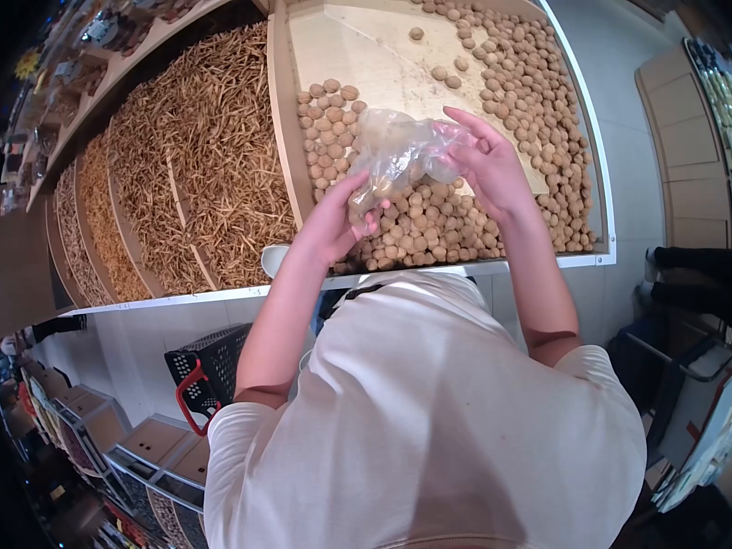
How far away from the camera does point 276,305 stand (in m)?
0.360

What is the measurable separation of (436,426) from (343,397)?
101mm

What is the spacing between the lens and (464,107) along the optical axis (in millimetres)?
491

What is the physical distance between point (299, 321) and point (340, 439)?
195 millimetres

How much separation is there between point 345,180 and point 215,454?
1.190 feet

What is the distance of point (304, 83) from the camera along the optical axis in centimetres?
50.4

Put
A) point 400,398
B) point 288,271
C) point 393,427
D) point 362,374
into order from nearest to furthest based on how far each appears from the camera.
1. point 393,427
2. point 400,398
3. point 362,374
4. point 288,271

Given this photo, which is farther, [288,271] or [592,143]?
[592,143]

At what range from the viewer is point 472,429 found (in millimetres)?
187

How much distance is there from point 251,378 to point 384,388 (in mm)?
208

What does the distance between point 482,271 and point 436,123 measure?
340 mm

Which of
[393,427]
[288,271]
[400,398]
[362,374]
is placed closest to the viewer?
[393,427]

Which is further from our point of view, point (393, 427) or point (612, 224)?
point (612, 224)

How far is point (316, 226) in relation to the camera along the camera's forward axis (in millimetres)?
339

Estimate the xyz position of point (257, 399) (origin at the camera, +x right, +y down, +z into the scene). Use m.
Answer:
(-0.158, 0.176, 0.352)

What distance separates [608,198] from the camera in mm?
469

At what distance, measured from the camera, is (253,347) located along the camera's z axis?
36.3cm

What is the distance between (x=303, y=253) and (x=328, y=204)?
2.79 inches

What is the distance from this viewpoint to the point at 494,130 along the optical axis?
289mm

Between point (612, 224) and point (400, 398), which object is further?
point (612, 224)

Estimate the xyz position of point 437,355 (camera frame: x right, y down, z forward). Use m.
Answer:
(0.071, 0.081, 0.267)

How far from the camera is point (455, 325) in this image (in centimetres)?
29.4

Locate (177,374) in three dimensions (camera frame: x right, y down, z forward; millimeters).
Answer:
(-1034, 523, 1194)
